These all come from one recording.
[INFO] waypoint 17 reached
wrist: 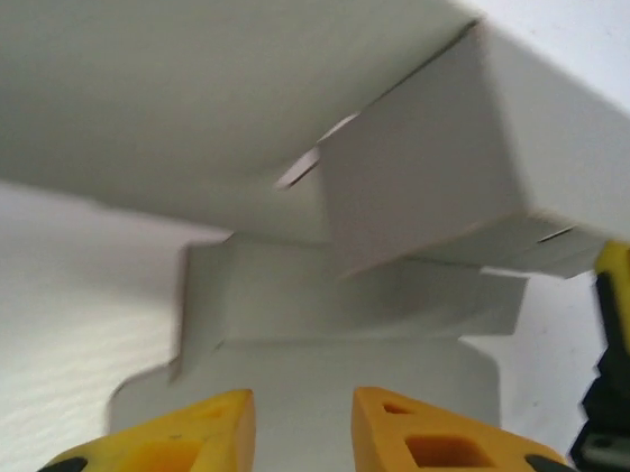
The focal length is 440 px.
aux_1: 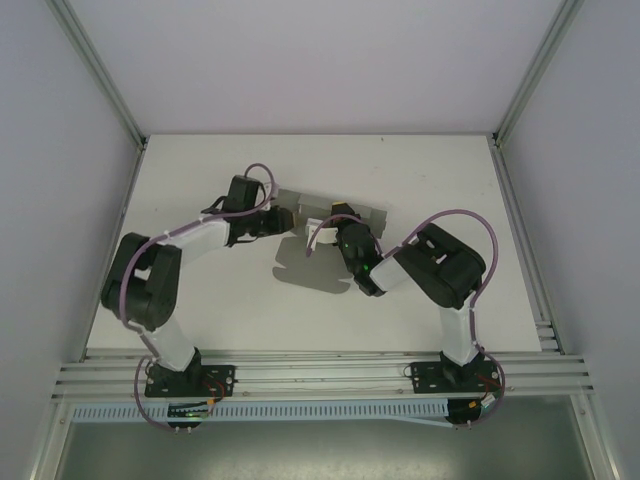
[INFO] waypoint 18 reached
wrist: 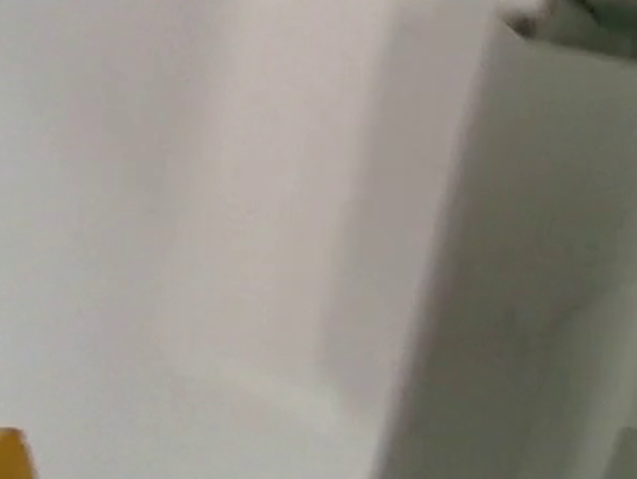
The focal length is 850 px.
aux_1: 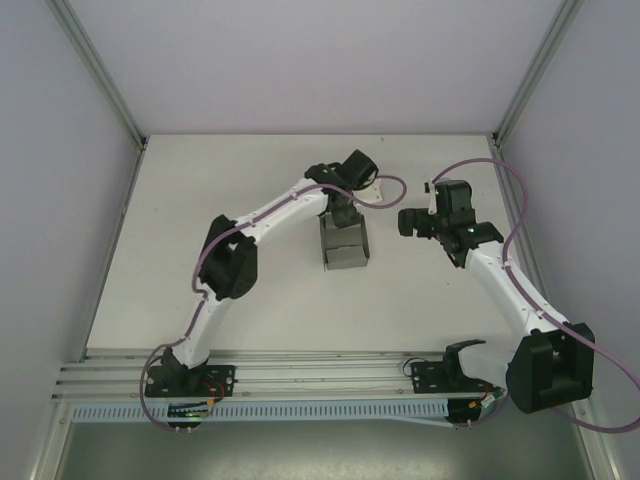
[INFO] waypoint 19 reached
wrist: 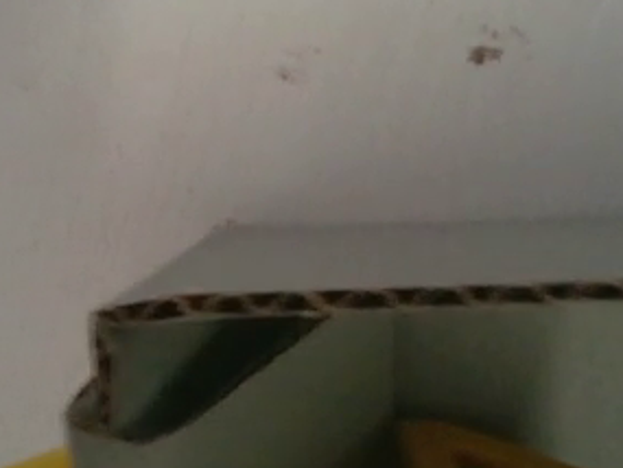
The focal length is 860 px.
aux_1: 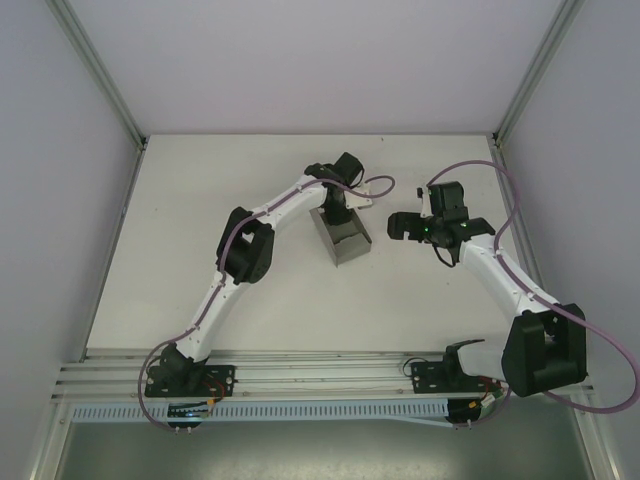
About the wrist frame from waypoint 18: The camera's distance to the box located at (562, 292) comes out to 0.148 metres.
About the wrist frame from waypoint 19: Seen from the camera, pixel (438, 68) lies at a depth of 0.086 metres.
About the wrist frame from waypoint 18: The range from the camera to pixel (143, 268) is 0.229 metres.
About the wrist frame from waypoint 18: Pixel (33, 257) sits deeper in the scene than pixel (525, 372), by 0.093 metres.
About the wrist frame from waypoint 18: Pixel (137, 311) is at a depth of 0.234 metres.
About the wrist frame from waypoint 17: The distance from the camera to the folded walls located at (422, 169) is 0.090 metres.
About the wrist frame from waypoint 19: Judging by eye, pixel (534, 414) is 0.088 metres from the camera.
